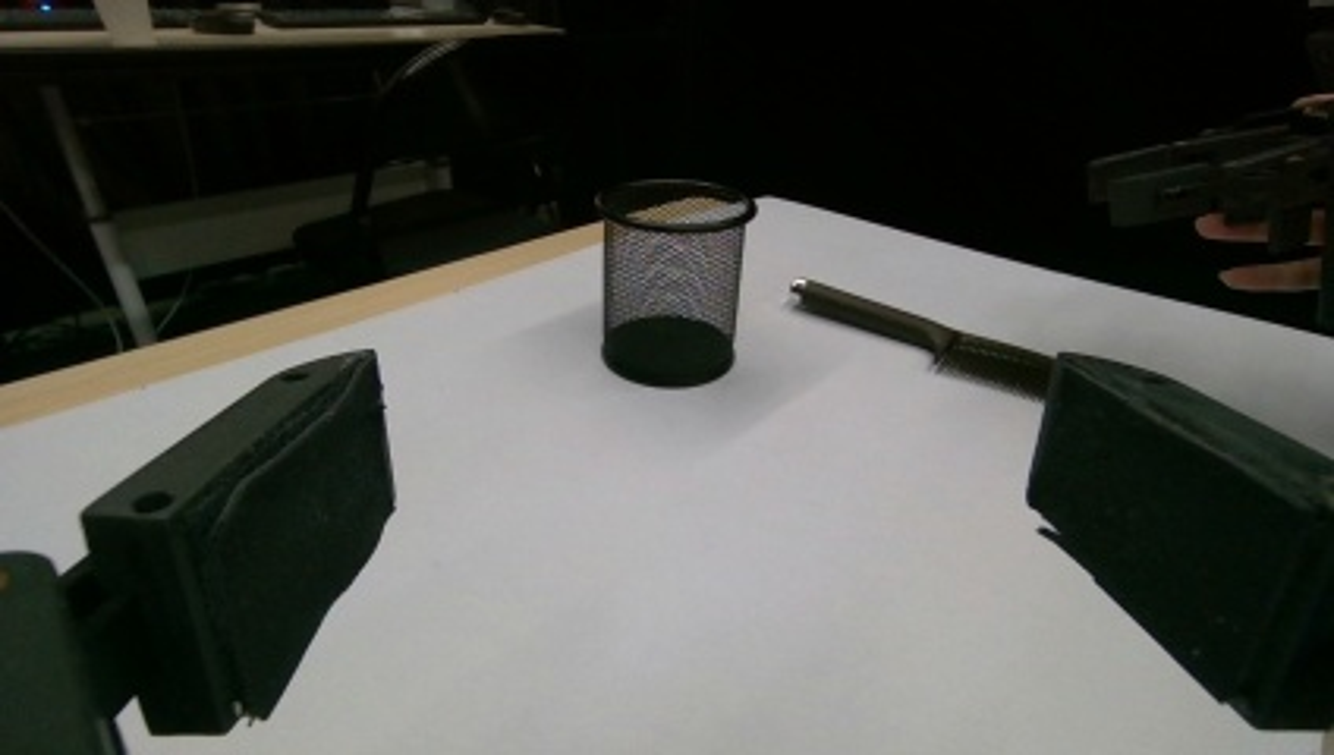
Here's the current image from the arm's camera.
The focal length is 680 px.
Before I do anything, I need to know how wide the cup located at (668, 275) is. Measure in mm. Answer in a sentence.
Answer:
The physical width of the cup located at (668, 275) comes out to 74 mm.
